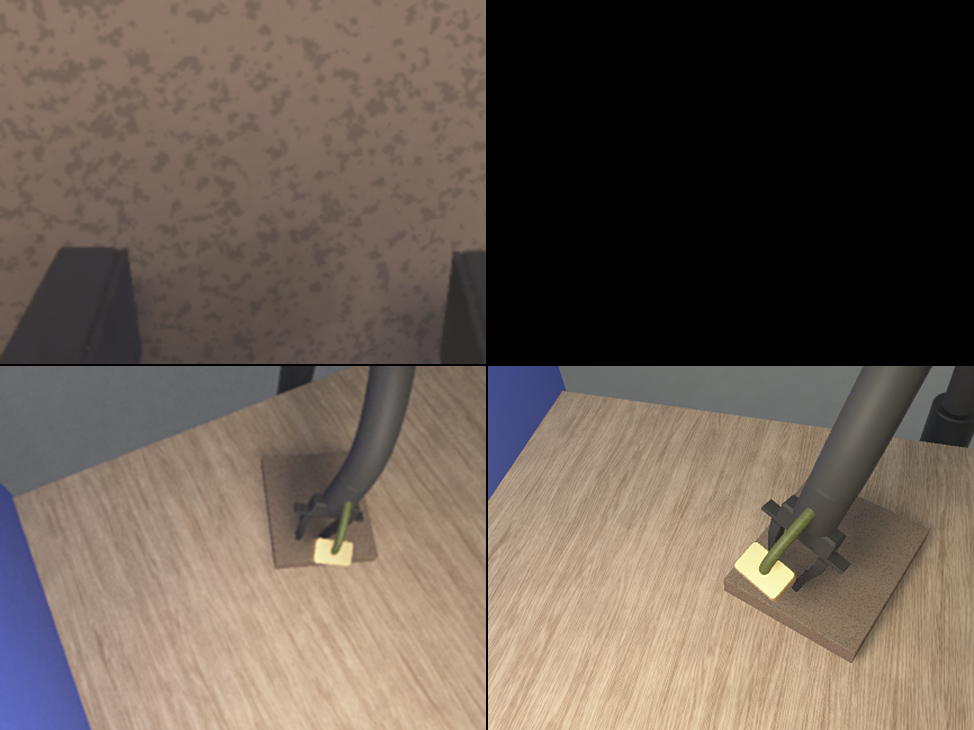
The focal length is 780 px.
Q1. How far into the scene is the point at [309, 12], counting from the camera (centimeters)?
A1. 10 cm

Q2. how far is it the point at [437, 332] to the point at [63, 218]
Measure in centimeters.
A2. 6 cm

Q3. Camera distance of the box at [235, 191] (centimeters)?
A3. 11 cm

